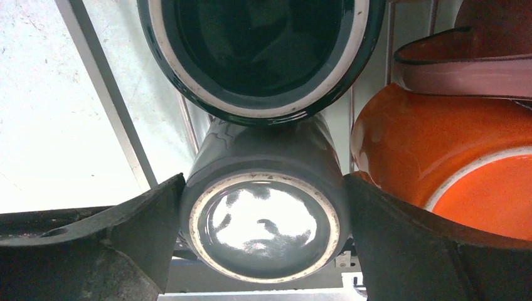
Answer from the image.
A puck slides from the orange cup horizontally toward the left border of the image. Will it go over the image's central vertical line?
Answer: Yes
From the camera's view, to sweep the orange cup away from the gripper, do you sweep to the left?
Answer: No
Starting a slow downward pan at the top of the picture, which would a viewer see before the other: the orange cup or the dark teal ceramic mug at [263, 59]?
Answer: The dark teal ceramic mug
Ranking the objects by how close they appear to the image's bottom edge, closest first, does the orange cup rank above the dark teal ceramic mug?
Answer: Yes
